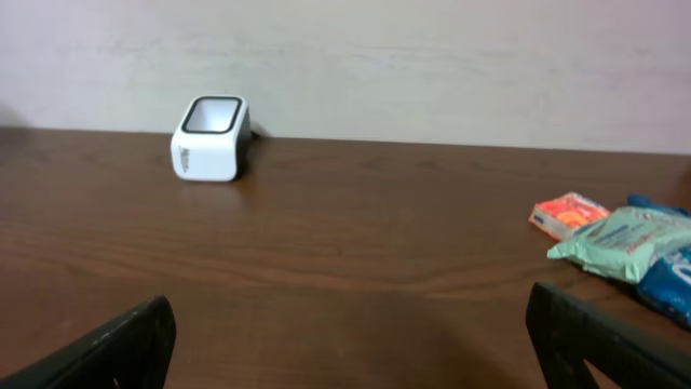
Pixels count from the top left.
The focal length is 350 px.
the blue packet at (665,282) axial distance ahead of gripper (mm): 172
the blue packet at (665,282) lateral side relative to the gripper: right
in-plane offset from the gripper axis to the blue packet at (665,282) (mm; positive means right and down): 279, 125
